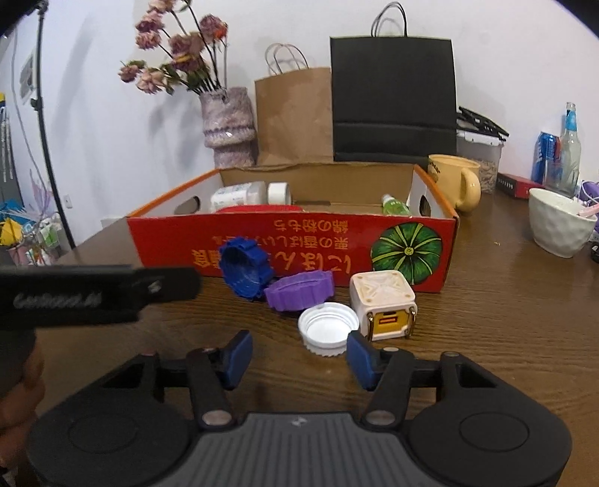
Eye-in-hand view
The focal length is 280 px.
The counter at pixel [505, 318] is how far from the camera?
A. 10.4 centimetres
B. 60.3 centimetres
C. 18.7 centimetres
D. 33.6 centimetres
C.
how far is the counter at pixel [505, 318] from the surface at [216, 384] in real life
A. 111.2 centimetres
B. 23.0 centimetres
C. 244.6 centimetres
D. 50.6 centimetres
B.
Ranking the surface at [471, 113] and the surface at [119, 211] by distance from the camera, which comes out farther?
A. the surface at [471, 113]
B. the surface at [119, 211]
B.
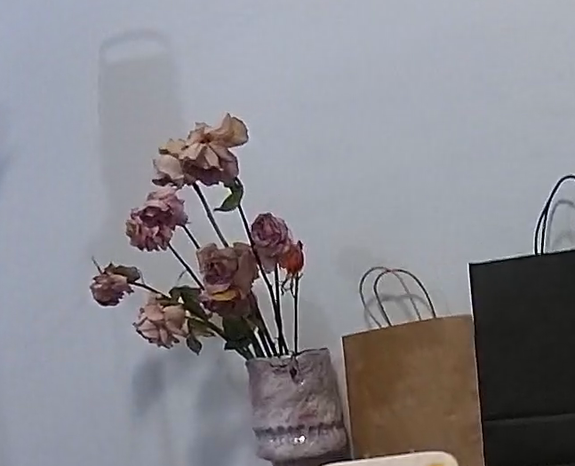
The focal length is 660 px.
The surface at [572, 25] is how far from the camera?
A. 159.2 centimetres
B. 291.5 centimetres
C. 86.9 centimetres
C.
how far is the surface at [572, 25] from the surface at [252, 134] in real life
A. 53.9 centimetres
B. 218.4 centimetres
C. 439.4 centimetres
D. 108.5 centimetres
A.
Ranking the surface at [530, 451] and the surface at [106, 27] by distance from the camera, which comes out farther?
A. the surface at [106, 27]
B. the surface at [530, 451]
A.
